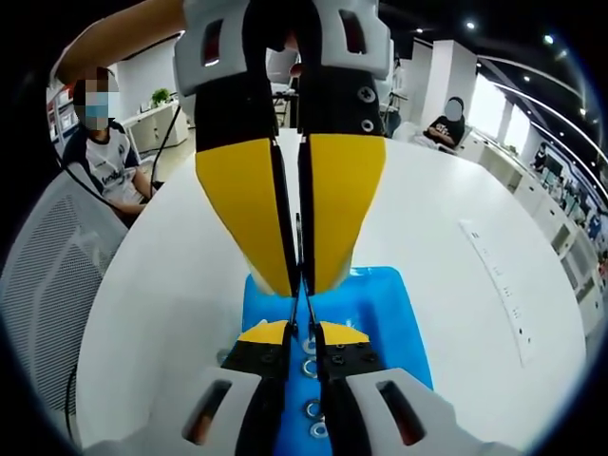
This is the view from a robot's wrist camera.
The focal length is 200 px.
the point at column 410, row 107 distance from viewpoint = 120.8 in
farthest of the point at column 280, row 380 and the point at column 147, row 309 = the point at column 147, row 309
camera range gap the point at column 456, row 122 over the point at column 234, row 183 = 52.1 in
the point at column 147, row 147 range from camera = 97.7 in
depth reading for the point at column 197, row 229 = 9.6 in
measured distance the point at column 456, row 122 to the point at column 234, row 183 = 91.0 in
